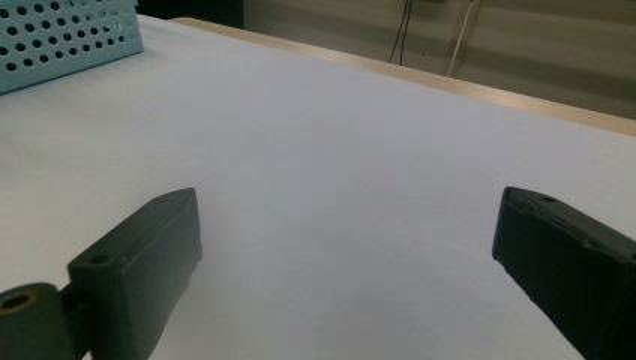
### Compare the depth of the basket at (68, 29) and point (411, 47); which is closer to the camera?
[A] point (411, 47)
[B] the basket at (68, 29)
B

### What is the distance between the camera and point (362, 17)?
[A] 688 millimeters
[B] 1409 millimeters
B

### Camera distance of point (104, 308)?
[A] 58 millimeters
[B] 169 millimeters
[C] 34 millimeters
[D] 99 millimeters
A

